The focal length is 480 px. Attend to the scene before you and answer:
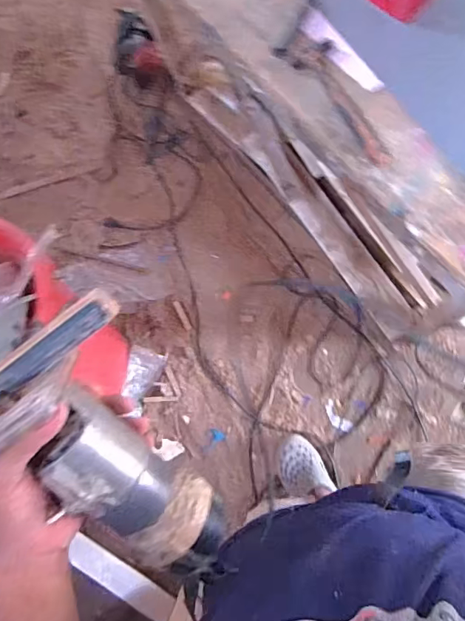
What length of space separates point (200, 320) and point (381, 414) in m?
0.651

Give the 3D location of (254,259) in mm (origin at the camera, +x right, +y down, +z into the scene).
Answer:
(80, -174, 1593)

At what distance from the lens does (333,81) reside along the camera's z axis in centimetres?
75.7

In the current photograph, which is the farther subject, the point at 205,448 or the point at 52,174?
the point at 52,174

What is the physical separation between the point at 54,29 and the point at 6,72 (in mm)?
261

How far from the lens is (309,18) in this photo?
0.797 meters

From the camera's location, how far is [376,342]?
1.474 metres

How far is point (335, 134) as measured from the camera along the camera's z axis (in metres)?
0.766

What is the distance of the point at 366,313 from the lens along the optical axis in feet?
4.745

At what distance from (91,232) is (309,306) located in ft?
2.618

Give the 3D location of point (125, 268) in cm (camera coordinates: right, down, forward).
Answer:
(-35.7, -14.8, 166.2)

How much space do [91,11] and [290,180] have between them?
1.220 metres

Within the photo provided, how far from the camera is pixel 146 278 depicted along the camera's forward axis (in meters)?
1.651

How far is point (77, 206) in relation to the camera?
173.3 centimetres

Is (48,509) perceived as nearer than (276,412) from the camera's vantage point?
Yes

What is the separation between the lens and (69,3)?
6.428ft

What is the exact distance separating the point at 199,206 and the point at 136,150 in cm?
35.2

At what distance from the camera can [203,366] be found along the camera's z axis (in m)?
1.568

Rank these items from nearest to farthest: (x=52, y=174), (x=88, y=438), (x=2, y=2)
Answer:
(x=88, y=438), (x=52, y=174), (x=2, y=2)

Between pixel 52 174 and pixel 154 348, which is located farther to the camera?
pixel 52 174

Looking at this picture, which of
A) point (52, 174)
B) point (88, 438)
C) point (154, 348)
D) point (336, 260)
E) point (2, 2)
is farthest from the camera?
point (2, 2)

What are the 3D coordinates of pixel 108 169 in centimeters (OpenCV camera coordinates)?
(-45.1, -52.5, 178.0)

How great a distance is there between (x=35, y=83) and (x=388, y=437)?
185.0 cm
